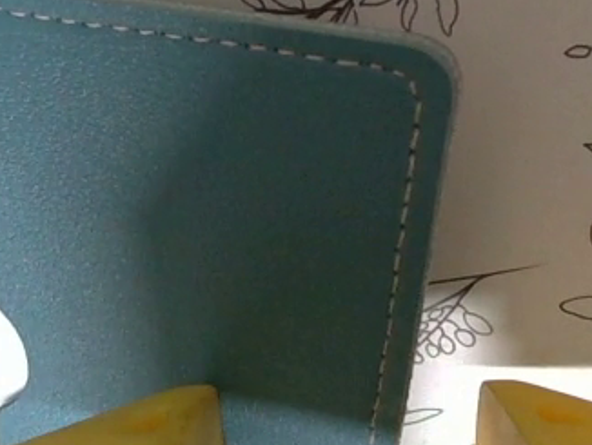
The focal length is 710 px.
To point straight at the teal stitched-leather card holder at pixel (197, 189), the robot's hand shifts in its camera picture up.
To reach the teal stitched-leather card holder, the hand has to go left.
